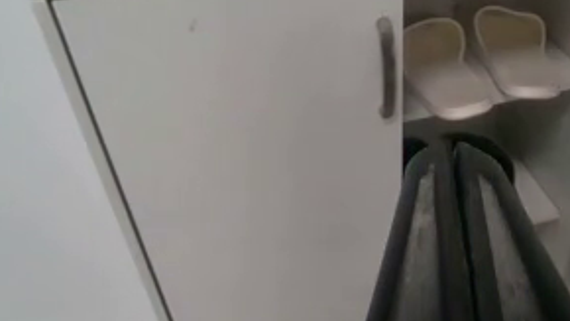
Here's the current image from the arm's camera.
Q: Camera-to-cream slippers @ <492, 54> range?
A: 641 millimetres
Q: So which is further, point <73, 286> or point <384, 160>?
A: point <73, 286>
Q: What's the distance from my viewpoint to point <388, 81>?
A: 485 millimetres
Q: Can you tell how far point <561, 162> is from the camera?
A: 701 millimetres
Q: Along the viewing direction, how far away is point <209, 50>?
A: 445 millimetres
